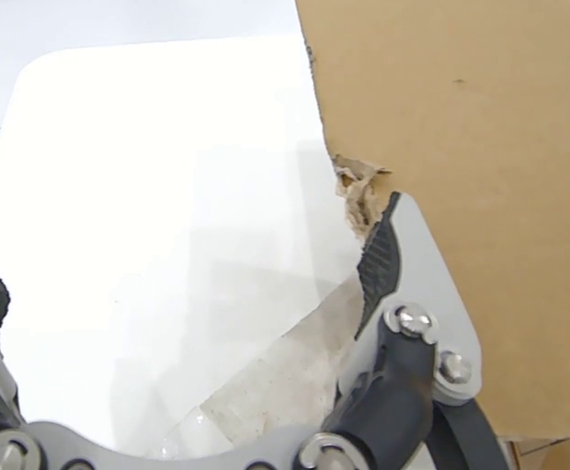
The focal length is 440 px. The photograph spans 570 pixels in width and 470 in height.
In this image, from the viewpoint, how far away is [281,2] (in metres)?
1.788

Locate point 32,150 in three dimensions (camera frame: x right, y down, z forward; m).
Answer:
(-0.208, -0.069, 0.329)

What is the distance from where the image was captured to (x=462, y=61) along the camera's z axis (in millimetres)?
213

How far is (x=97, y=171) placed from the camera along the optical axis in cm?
33.0

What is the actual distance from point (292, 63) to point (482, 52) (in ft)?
0.803

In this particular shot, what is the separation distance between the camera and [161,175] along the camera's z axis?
0.337 meters

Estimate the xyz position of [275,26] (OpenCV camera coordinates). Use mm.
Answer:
(-22, -814, 1691)

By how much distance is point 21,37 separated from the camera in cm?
148.0

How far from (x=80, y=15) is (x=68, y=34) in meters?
0.141

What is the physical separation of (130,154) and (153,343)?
15.8cm

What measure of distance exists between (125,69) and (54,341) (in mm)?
270

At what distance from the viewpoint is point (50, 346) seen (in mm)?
257

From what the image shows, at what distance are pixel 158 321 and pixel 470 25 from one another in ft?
0.767

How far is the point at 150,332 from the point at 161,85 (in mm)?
236

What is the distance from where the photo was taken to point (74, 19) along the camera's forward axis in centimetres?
157.6

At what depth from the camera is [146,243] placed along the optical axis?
0.994 feet

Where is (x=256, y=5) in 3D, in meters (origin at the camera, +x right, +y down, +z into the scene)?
(-0.096, -0.950, 1.761)

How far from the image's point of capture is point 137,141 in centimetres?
35.2
